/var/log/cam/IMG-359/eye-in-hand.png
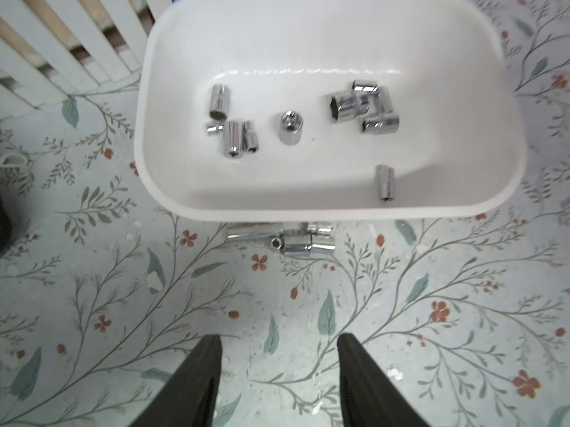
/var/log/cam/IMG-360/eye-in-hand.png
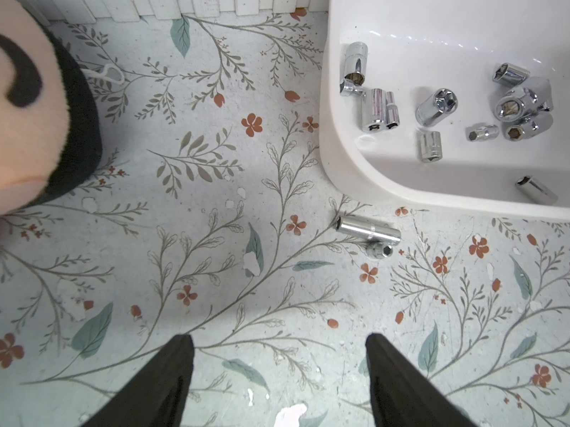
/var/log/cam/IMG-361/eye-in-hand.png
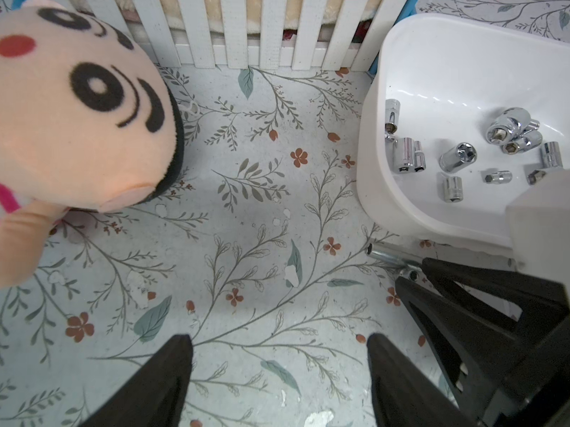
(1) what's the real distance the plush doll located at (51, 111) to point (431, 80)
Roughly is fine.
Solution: 274 millimeters
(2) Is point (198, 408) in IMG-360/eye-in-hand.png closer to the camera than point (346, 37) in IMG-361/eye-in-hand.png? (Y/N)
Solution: Y
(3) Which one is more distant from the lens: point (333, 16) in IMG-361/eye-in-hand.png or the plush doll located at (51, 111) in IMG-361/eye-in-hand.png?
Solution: point (333, 16) in IMG-361/eye-in-hand.png
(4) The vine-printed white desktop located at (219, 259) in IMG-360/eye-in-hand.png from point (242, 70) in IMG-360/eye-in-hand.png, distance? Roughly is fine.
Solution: 138 millimeters
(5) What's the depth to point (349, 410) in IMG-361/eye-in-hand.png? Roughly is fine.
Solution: 169 millimeters
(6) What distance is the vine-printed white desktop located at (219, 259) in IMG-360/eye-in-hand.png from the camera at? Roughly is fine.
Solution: 166 millimeters
